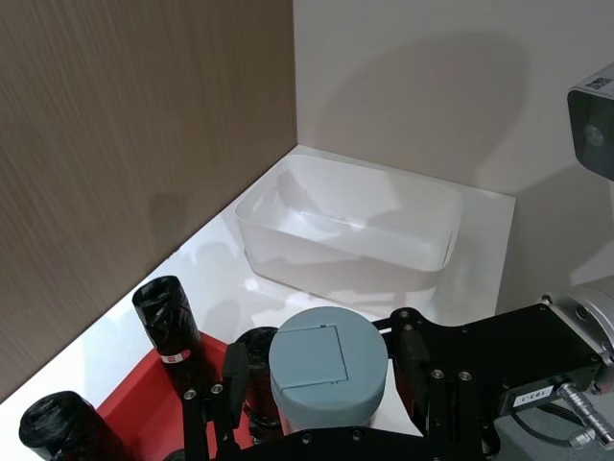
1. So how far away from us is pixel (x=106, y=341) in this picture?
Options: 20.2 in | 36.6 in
20.2 in
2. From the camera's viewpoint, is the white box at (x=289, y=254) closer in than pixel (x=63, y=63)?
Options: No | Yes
No
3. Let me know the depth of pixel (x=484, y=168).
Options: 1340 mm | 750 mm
750 mm
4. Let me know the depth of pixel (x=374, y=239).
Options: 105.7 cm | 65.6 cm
65.6 cm
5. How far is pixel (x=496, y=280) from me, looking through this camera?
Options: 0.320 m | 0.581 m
0.581 m
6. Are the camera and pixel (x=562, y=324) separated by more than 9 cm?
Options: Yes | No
Yes
